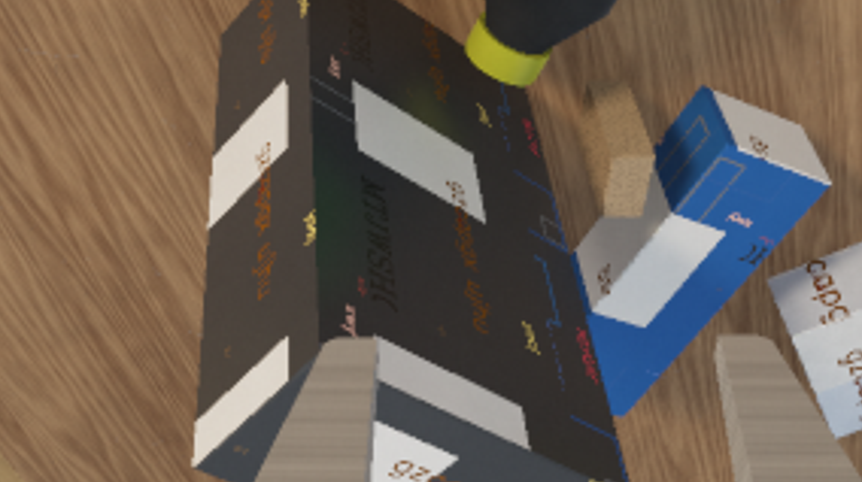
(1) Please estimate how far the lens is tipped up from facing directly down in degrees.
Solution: 44
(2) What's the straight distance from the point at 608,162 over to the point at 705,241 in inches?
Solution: 2.9
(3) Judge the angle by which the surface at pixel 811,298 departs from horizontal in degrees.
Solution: 90
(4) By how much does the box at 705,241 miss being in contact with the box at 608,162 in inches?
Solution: 0.7
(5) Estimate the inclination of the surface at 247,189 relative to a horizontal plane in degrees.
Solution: 90
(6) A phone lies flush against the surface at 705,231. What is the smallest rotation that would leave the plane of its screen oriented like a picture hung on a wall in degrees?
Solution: 90
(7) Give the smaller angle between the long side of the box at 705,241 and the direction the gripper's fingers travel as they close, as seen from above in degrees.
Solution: 61
